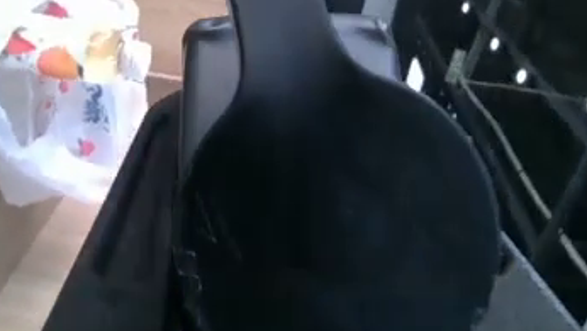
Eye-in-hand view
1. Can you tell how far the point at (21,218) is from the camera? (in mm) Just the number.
724
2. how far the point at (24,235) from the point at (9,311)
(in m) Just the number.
0.118
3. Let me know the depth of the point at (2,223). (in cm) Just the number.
66.7
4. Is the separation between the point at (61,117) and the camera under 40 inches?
Yes
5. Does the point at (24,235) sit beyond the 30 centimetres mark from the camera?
Yes
